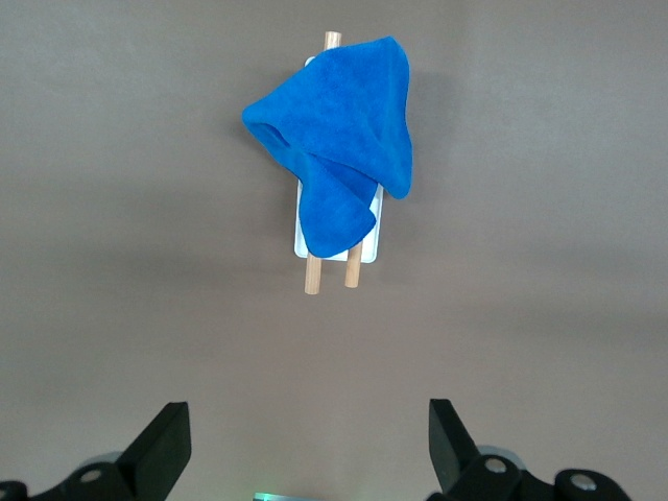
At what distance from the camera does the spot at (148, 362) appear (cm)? It's roughly 57.3 cm from the lens.
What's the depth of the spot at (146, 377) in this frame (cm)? Around 57.9 cm.
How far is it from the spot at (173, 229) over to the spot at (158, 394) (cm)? My estimate is 25.0 cm.
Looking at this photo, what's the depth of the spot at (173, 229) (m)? 0.522 m or so.
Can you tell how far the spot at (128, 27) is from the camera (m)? It's 0.461 m away.
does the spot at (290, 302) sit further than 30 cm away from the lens yes
